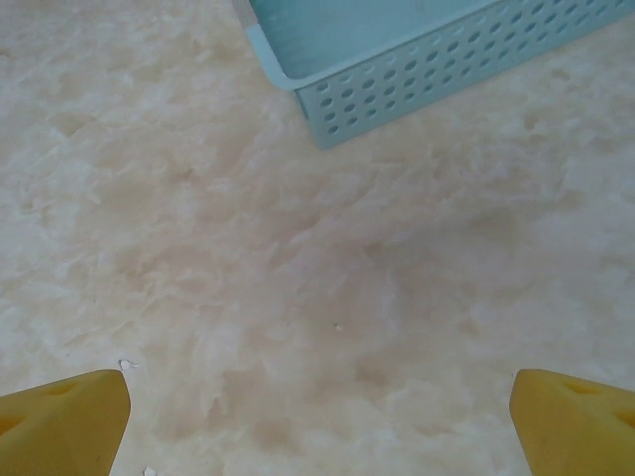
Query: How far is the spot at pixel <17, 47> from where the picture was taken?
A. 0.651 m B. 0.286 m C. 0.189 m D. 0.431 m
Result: D
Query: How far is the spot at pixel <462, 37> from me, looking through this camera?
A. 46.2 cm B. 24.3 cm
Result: B
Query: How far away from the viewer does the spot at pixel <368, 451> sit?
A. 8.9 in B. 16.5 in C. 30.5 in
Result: A
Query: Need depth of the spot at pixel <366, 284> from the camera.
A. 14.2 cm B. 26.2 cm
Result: B
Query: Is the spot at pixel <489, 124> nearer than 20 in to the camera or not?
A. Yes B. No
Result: A
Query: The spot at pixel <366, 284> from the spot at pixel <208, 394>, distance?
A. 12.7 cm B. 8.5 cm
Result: A
